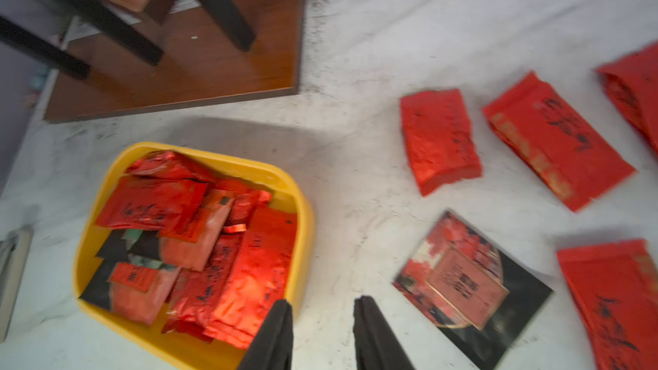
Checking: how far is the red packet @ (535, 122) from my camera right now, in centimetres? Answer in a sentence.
The red packet @ (535, 122) sits 21.7 cm from the camera.
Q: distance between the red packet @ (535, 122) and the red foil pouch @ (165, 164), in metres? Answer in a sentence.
The distance separating the red packet @ (535, 122) and the red foil pouch @ (165, 164) is roughly 0.342 m.
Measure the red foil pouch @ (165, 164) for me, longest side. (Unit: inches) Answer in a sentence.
A ruler laid along the red foil pouch @ (165, 164) would read about 3.3 in.
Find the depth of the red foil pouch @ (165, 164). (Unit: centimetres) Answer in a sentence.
In camera coordinates, the red foil pouch @ (165, 164) has a depth of 25.4 cm.
